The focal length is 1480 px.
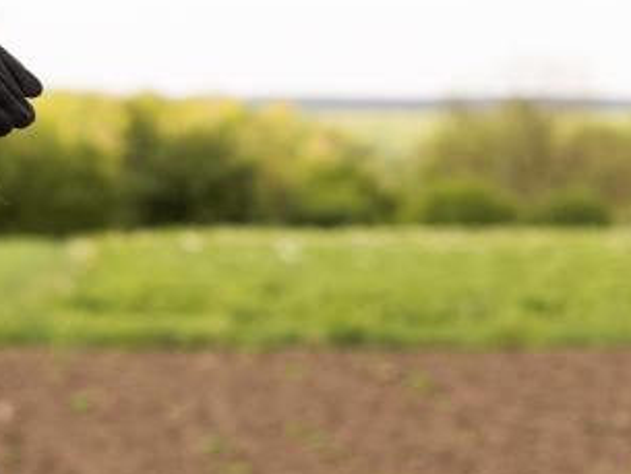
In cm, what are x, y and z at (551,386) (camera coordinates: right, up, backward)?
(182, -116, -1169)

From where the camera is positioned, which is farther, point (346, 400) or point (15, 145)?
point (15, 145)

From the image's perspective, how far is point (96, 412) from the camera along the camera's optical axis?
10.4m

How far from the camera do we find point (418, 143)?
8062cm

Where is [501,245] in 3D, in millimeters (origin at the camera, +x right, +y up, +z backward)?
(2916, -144, -23798)

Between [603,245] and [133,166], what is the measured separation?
34.3 meters

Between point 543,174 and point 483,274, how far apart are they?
5654cm

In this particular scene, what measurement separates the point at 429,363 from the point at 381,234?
1568cm

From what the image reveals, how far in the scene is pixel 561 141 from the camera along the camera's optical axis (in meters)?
76.1

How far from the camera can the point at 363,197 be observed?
7025 centimetres

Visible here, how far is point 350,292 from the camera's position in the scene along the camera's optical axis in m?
16.8

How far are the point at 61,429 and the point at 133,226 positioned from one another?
47.2 meters

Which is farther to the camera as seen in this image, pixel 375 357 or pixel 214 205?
pixel 214 205

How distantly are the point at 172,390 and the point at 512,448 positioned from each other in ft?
10.4

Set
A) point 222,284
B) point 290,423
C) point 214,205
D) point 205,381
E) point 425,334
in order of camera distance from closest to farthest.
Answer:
point 290,423, point 205,381, point 425,334, point 222,284, point 214,205

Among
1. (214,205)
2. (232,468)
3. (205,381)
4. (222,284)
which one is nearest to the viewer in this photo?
(232,468)

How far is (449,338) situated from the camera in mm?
14205

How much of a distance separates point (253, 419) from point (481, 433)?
1580 millimetres

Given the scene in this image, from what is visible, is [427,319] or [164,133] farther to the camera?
[164,133]

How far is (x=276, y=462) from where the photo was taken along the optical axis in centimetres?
888

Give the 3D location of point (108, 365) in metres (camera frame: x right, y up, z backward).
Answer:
(-1.80, -1.11, -12.75)

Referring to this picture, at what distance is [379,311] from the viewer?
15382mm

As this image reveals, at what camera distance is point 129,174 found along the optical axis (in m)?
56.0
